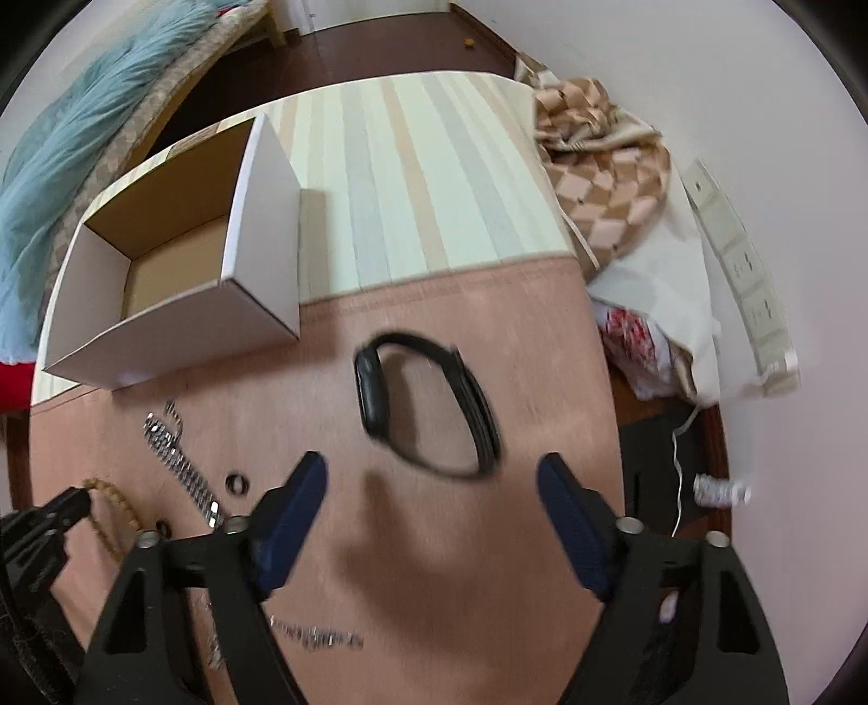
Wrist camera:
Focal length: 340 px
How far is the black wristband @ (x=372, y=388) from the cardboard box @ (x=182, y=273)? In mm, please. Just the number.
177
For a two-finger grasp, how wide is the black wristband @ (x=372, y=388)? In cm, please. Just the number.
6.6
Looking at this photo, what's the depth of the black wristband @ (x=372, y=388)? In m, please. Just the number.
0.132
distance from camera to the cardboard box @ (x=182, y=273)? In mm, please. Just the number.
181
